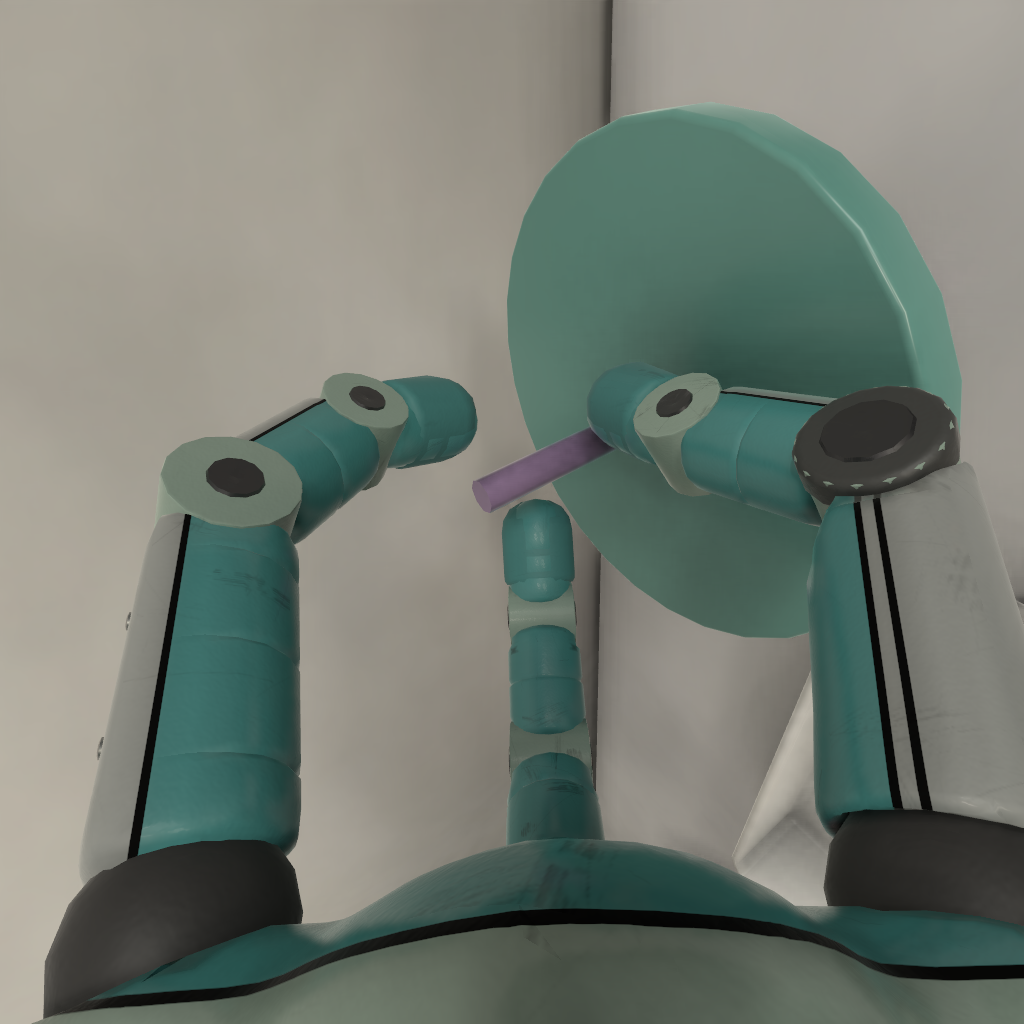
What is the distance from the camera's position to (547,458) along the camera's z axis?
12.9 centimetres

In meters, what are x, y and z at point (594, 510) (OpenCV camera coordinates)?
(0.027, 0.000, 0.186)

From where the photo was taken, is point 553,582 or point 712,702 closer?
point 553,582

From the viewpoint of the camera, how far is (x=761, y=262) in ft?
0.336

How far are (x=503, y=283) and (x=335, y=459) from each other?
19.9 centimetres

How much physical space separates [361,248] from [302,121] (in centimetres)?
4.3

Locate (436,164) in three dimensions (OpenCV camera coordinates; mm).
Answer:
(-29, -134, 221)

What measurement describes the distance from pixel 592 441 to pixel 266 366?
15.0 cm

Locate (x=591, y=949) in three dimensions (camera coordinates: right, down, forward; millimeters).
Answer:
(3, 19, 25)

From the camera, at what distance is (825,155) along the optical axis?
9.3 cm

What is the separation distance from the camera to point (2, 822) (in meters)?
0.255

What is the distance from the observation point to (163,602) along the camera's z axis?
0.203 feet

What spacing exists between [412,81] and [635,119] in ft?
0.433

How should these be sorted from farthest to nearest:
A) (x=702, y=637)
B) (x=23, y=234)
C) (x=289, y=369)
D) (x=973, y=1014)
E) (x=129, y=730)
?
(x=702, y=637) > (x=289, y=369) > (x=23, y=234) > (x=129, y=730) > (x=973, y=1014)

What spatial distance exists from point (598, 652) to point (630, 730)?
0.074 meters

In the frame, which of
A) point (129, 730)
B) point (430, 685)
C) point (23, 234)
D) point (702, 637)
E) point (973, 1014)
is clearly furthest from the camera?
point (430, 685)

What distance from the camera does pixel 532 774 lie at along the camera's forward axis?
0.118 metres

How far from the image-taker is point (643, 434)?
0.330 ft

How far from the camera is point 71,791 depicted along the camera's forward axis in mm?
267

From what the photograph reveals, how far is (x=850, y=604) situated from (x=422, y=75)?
22.8 cm

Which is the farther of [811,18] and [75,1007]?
[811,18]

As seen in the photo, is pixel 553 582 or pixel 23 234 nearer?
pixel 553 582

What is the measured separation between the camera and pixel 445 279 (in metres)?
0.247
